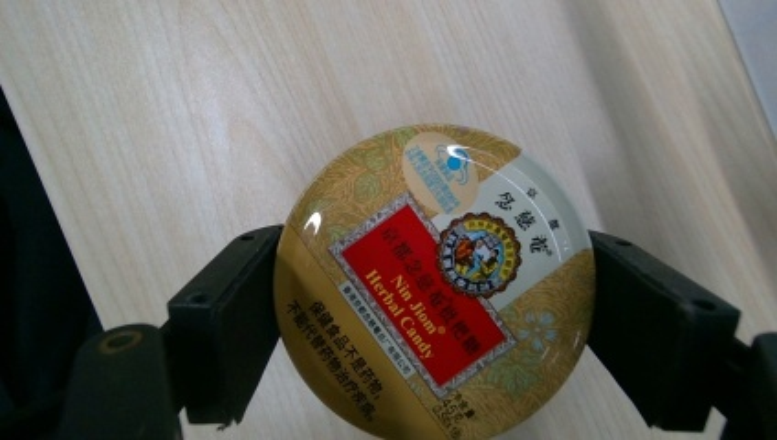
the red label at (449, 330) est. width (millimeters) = 12
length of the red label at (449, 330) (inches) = 1.2
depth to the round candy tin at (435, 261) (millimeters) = 73
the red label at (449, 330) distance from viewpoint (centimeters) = 7.3
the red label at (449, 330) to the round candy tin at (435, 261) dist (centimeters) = 1.3
